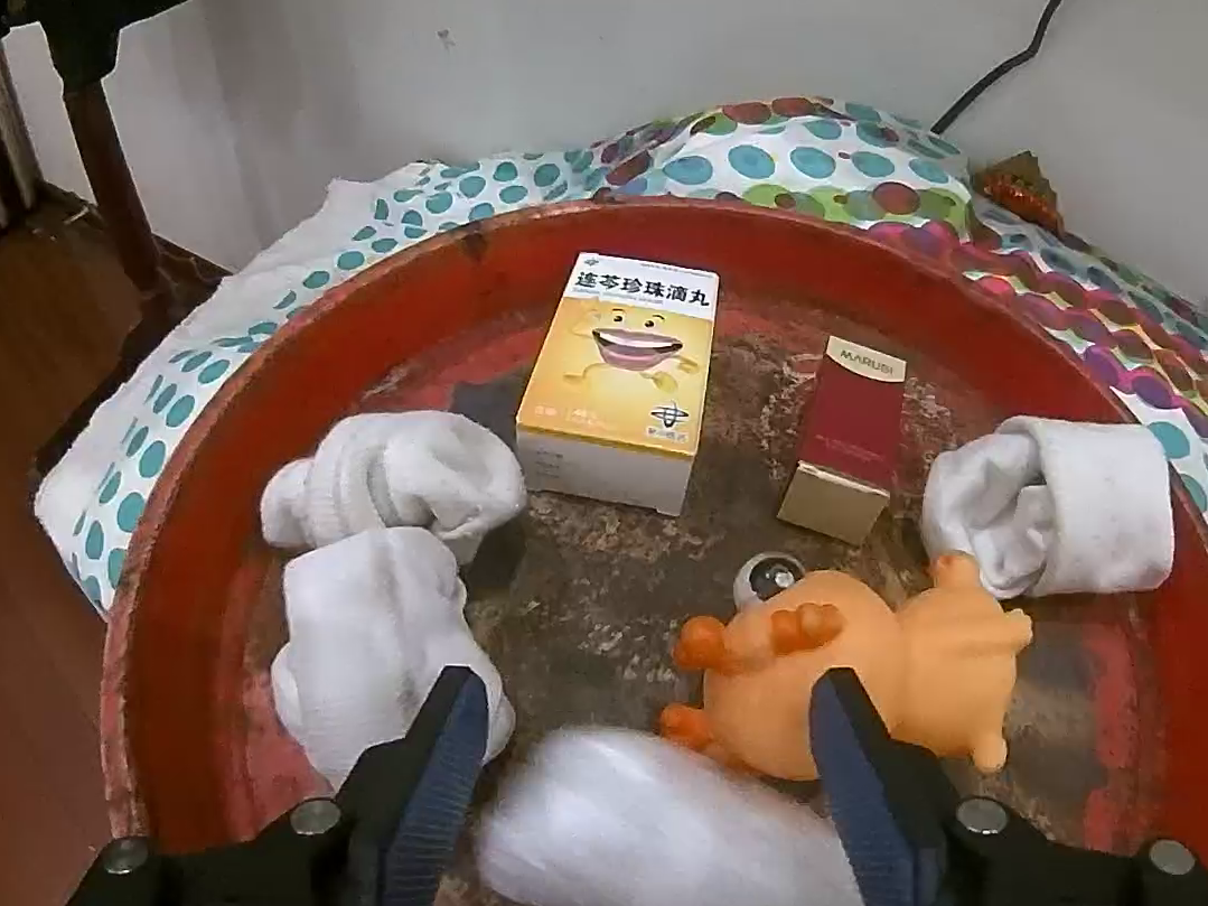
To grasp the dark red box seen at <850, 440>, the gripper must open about 1.2 inches.
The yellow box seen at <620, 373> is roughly 2.0 inches across.
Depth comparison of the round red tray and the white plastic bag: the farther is the round red tray.
